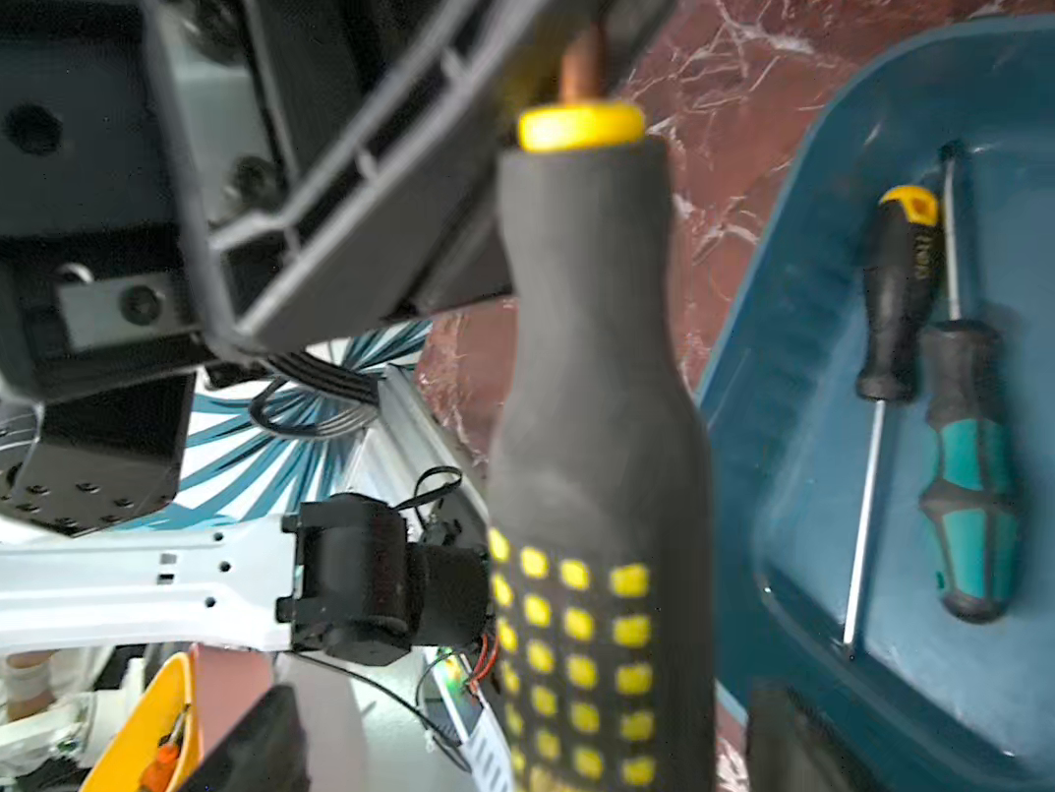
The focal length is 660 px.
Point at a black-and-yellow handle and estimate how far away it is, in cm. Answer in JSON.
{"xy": [597, 460], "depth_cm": 6.6}
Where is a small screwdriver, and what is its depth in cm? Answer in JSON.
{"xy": [970, 510], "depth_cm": 22.6}
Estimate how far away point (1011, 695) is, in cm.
22.8
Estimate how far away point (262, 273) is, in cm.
8.7
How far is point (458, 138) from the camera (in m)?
0.071
